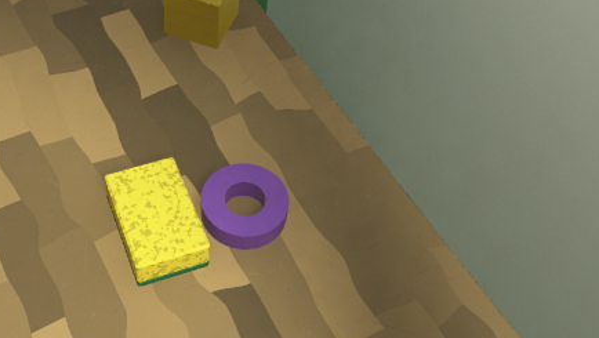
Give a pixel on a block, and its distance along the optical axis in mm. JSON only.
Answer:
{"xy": [202, 0], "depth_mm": 713}

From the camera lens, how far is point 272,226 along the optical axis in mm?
624

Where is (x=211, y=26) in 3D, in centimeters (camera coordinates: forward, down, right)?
(73.3, -12.9, -8.0)

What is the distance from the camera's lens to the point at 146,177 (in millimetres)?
623

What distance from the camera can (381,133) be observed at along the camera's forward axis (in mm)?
1382

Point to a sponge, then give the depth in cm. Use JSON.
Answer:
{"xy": [156, 221], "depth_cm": 60.1}

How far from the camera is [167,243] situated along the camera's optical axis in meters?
0.591

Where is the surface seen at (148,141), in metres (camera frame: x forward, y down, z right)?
(0.682, -0.023, -0.128)

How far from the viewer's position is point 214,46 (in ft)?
2.466

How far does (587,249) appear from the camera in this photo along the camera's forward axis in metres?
1.050

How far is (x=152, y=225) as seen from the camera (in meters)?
0.599

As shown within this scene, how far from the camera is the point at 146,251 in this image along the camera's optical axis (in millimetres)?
585
